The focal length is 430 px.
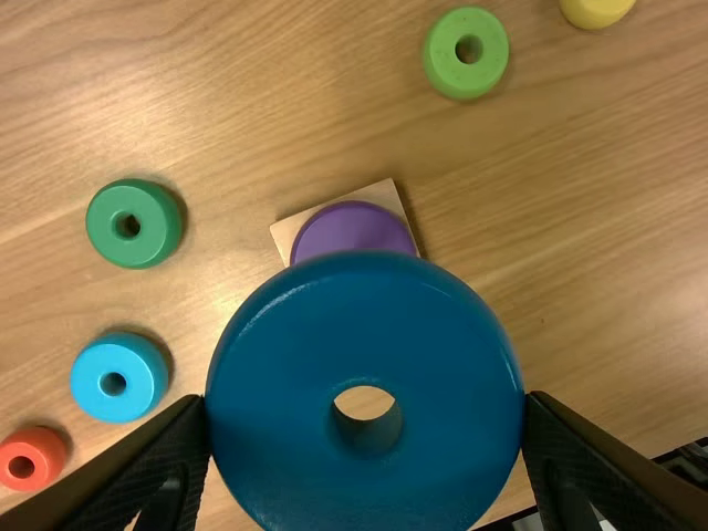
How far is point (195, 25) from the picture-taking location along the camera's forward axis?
0.886 feet

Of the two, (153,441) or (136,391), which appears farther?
(136,391)

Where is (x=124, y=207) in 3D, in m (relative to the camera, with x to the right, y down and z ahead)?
(-0.146, -0.035, 0.269)

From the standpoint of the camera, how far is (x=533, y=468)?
0.255ft

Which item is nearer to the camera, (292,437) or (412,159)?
(292,437)

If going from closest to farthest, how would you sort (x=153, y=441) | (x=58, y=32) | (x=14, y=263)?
(x=153, y=441) < (x=58, y=32) < (x=14, y=263)

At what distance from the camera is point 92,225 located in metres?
0.27

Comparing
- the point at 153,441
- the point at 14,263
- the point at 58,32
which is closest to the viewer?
the point at 153,441

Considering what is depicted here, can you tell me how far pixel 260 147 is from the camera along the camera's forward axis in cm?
28.5

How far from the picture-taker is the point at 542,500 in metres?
0.07

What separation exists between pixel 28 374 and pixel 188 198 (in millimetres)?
173

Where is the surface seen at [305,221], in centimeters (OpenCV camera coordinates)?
(-3.3, -2.6, 27.7)

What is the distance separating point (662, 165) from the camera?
11.75 inches

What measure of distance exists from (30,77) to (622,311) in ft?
1.42

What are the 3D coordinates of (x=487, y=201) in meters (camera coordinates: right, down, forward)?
(0.089, -0.042, 0.297)

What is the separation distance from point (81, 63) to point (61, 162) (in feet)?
0.21

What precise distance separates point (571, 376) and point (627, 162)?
0.523 ft

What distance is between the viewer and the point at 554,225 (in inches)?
11.90

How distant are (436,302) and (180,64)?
268 mm

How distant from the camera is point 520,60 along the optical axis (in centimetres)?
28.2

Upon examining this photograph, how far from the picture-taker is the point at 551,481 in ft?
0.23

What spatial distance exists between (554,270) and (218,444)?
11.07 inches

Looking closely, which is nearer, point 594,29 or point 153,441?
point 153,441
